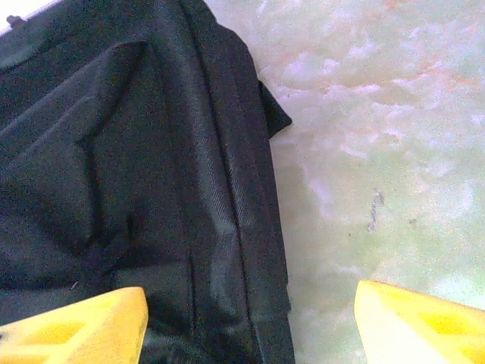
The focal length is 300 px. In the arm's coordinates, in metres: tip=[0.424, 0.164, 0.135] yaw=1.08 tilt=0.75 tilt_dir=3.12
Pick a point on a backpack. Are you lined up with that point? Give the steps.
Backpack: pixel (140, 119)
Spot straight below the gripper: (318, 270)
Gap right in the image ≈ -0.081 m
Gap up in the image ≈ 0.090 m
Image right, in the arm's axes = (cos(yaw), sin(yaw)) = (cos(1.08), sin(1.08)) = (0.471, 0.882)
Image up, in the arm's axes = (-sin(yaw), cos(yaw)) = (-0.882, 0.471)
Move = gap right * image right + gap up * image up = -0.081 * (0.471, 0.882) + 0.090 * (-0.882, 0.471) = (-0.118, -0.029) m
Target = tip + move = (0.424, 0.164) + (-0.118, -0.029) = (0.306, 0.135) m
Length of the move = sqrt((-0.118)^2 + (-0.029)^2) = 0.122 m
Lined up (within 0.02 m)? 0.122 >= 0.02, so no
